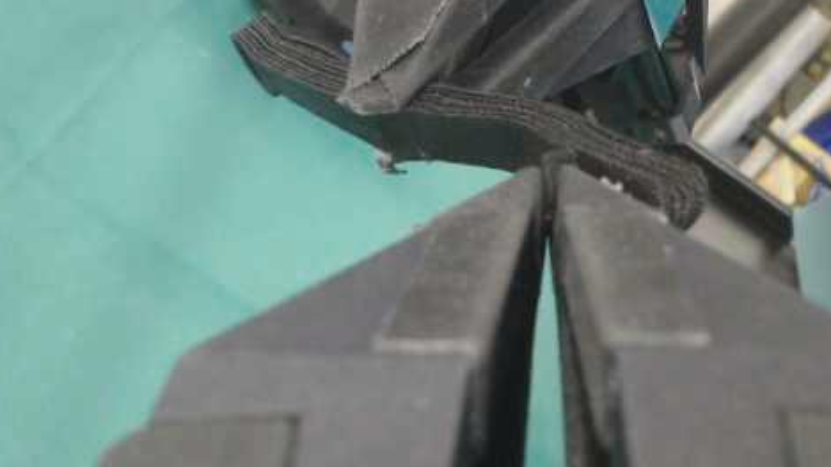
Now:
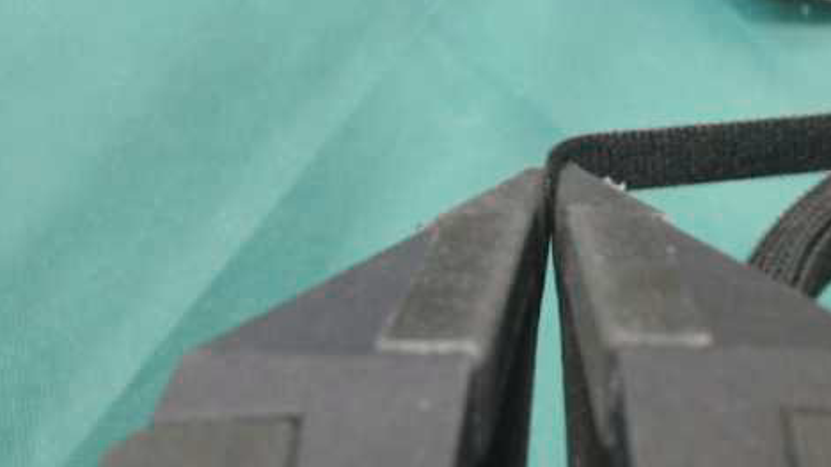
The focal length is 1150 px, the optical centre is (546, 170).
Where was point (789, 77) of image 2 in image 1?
[415, 189]
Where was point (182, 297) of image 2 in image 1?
out of view
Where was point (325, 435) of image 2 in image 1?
on the gripper
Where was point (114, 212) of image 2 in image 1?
out of view
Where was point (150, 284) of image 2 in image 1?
out of view
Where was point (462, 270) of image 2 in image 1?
on the gripper
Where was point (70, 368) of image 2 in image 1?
out of view
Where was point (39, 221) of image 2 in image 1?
out of view
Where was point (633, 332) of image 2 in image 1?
on the gripper
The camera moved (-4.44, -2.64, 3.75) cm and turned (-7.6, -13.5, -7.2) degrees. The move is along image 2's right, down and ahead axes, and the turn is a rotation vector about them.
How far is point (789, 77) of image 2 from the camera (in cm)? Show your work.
In image 1: (415, 189)
Lens distortion: small
Corrected for the turn = (415, 189) rotated by (7.6, 13.5, 7.2) degrees = (695, 36)
Shift in x = 695 − 789 = -94 px
Pixels from centre = 695 − 546 = 149 px
Depth = (focal length × move right − pixels from centre × move ahead) ÷ shift = (1150 × (-4.44) − 149 × 3.75) ÷ (-94) = (-5106 − 558.75) ÷ (-94) = -5664.75 ÷ (-94) = 60.3 cm
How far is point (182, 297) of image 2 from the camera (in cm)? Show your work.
In image 1: out of view, so can't triangulate
Depth by eye ≈ 33.4 cm
